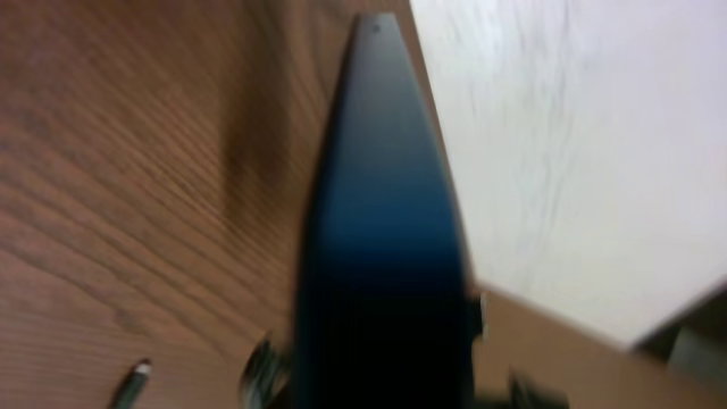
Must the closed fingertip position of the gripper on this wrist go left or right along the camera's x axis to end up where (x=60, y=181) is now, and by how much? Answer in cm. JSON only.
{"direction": "left", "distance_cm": 14.7}

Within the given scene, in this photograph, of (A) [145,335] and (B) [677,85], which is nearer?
(A) [145,335]

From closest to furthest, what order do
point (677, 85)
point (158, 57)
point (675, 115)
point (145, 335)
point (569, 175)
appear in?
point (158, 57) < point (145, 335) < point (677, 85) < point (675, 115) < point (569, 175)

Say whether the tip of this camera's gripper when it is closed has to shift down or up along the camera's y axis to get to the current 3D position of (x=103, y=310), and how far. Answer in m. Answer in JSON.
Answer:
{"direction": "down", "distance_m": 0.029}

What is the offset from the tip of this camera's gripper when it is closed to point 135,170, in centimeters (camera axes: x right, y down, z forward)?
(-12.6, -5.2, 10.7)

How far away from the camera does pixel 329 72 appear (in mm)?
295

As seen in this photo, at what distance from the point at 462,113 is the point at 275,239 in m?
0.272

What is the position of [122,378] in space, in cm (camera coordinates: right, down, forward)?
(-16.1, 11.4, 24.0)

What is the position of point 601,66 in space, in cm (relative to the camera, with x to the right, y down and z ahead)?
(19.1, -11.2, 29.7)

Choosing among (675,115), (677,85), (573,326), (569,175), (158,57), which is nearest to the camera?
(158,57)

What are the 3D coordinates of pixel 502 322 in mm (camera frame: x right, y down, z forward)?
(344, 297, 931)

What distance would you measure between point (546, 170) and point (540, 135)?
64 mm

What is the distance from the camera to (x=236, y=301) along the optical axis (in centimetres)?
30.0

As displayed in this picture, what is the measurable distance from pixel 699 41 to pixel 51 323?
43.2 cm

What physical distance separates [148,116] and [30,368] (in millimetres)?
148

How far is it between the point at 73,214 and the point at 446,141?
430 millimetres

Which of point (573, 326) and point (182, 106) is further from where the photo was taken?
point (573, 326)

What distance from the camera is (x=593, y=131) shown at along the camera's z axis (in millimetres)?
357

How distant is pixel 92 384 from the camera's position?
0.738 ft

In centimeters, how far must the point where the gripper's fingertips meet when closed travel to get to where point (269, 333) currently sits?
28.4

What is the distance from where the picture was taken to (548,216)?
1.755 ft

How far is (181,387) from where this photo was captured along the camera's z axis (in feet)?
0.930

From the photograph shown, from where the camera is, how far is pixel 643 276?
1.767 ft

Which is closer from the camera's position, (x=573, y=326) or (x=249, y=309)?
(x=249, y=309)

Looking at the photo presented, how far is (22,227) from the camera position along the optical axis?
0.560 ft

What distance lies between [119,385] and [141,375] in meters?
0.013

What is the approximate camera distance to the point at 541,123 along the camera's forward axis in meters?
0.386
